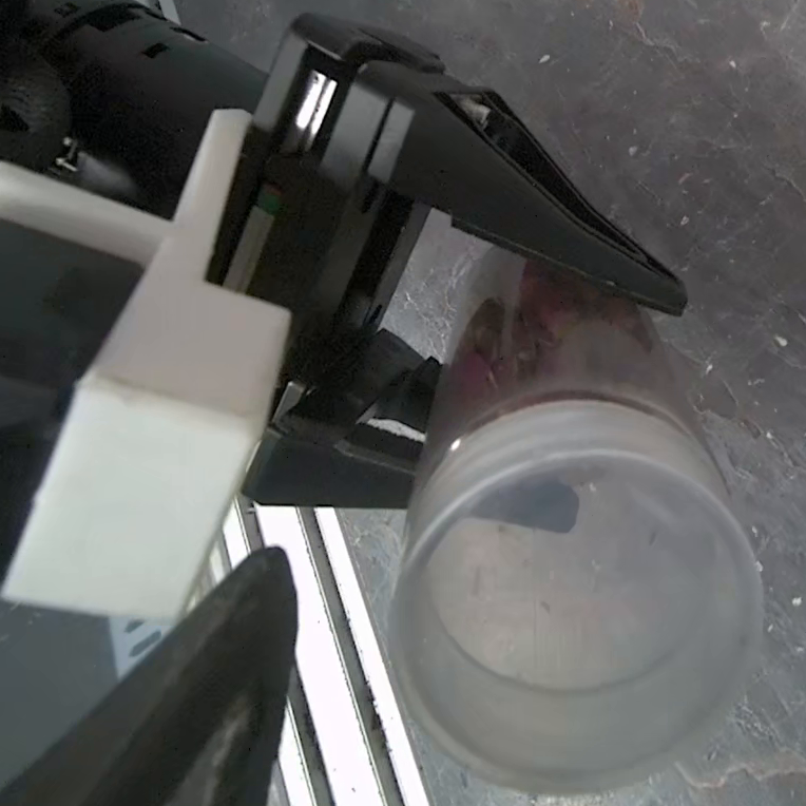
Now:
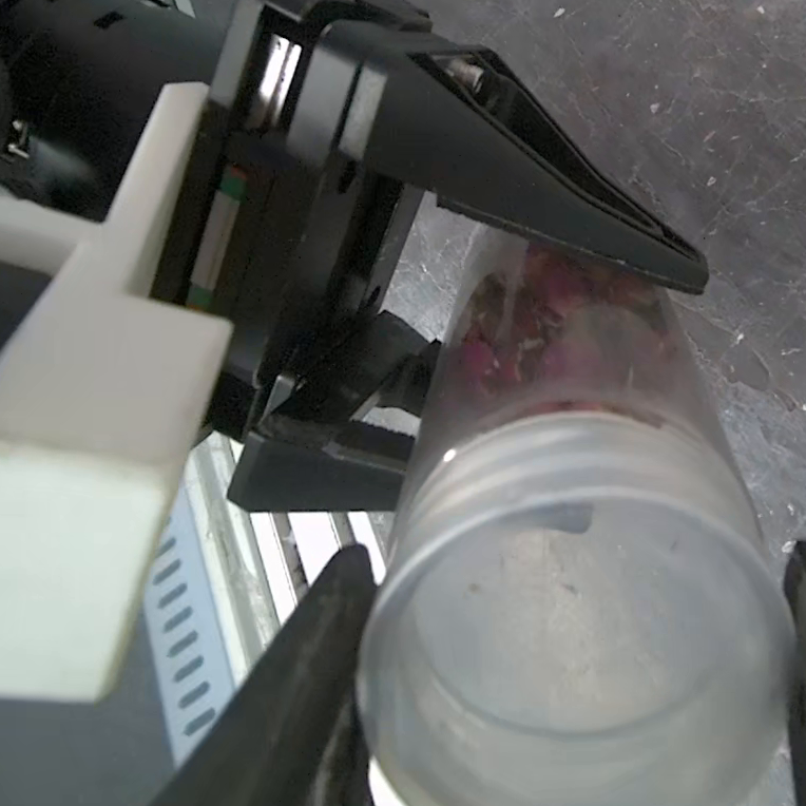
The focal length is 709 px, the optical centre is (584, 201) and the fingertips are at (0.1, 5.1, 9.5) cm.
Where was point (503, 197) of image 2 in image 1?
[509, 220]
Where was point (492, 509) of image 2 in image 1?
[514, 463]
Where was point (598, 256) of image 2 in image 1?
[591, 277]
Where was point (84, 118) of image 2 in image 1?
[129, 137]
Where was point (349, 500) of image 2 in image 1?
[356, 495]
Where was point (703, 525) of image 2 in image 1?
[695, 496]
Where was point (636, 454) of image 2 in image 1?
[633, 432]
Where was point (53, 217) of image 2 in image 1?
[140, 216]
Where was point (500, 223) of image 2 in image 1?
[506, 243]
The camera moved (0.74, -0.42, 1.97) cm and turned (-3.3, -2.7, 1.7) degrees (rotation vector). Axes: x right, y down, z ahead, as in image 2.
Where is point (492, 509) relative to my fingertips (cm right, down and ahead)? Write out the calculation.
Match in image 1: (514, 463)
Lens distortion: small
Without the rotation = (514, 463) rotated by (3.3, 2.7, -1.7) degrees = (556, 418)
Parallax in y = 418 − 509 = -91 px
Pixels from centre = 418 − 201 = 217 px
Depth = (focal length × move down − pixels from centre × move ahead) ÷ parallax = (709 × (-0.42) − 217 × 1.97) ÷ (-91) = (-297.78 − 427.49) ÷ (-91) = -725.27 ÷ (-91) = 8.0 cm
Right of the camera ≈ -1.0 cm
Down from the camera ≈ 3.2 cm
From the fingertips = (right, down, depth) − fingertips = (-1.0, 3.2, 8.0) − (0.1, 5.1, 9.5) = (-1.1, -1.9, -1.5) cm
Between the fingers? no
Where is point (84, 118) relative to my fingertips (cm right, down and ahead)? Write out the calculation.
Match in image 1: (129, 137)
Lens distortion: small
Without the rotation = (129, 137) rotated by (3.3, 2.7, -1.7) degrees = (170, 111)
Parallax in x = 170 − 84 = 86 px
Pixels from centre = 170 − 584 = -414 px
Depth = (focal length × move right − pixels from centre × move ahead) ÷ parallax = (709 × 0.74 − (-414) × 1.97) ÷ 86 = (524.66 − (-815.58)) ÷ 86 = 1340.24 ÷ 86 = 15.6 cm
Right of the camera = (x − centre x) × depth ÷ focal length = (84 − 584) × 15.6 ÷ 709 = -11.0 cm
Down from the camera = (y − centre y) × depth ÷ focal length = (118 − 201) × 15.6 ÷ 709 = -1.8 cm
From the fingertips = (right, down, depth) − fingertips = (-11.0, -1.8, 15.6) − (0.1, 5.1, 9.5) = (-11.1, -6.9, 6.1) cm
Between the fingers? no
